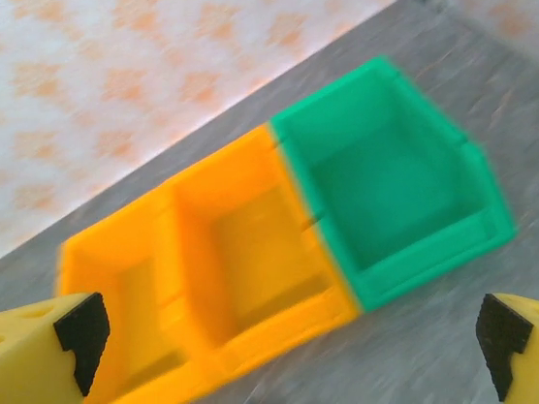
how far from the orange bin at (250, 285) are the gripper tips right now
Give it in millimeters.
270

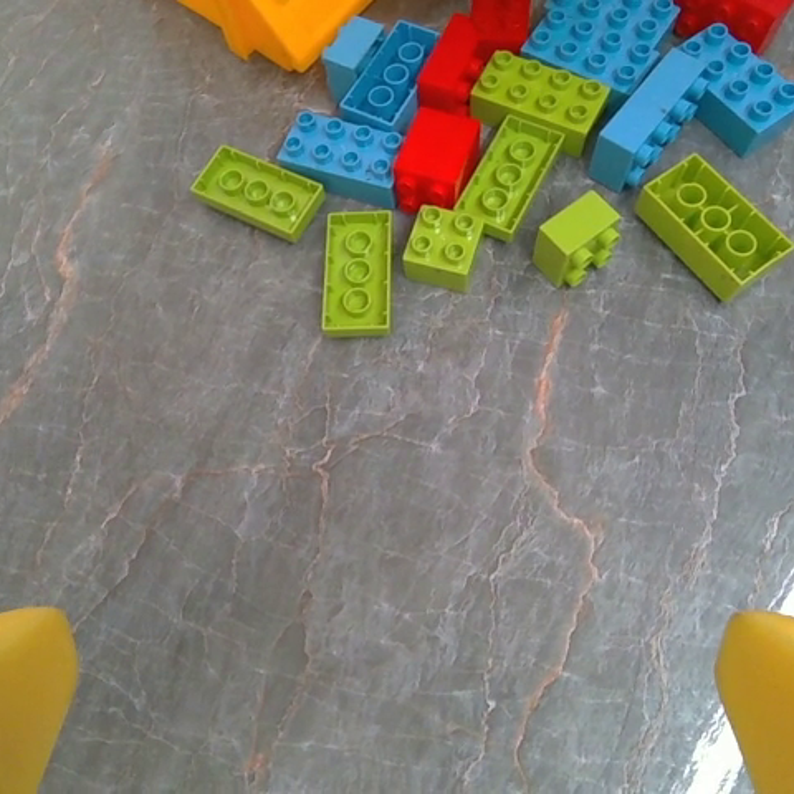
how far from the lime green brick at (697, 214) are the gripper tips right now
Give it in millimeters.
277

